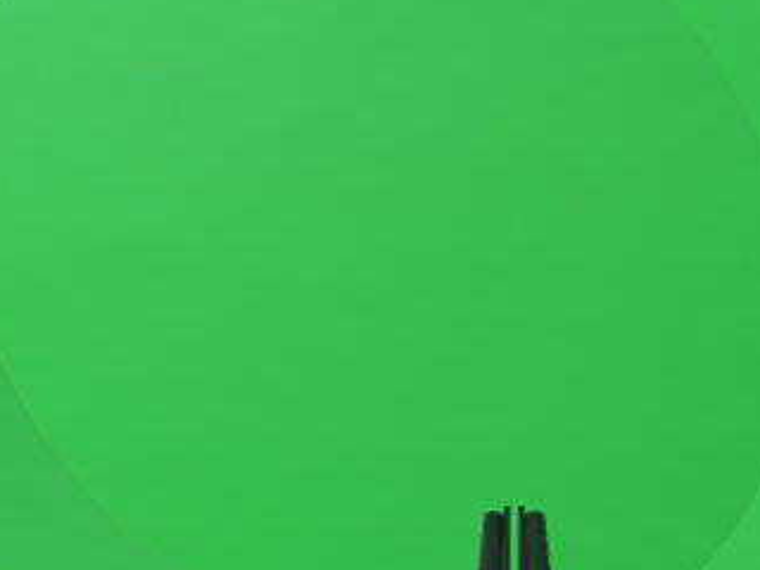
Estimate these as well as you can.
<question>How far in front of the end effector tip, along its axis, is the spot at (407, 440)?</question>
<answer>Around 6.4 centimetres</answer>
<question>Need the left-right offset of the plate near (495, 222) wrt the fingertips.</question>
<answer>Left: 0.3 centimetres</answer>
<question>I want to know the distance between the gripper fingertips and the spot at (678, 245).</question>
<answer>Around 6.0 centimetres</answer>
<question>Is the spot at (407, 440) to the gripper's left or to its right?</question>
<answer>Left</answer>
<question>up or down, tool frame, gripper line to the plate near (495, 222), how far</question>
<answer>Up: 1.3 centimetres</answer>
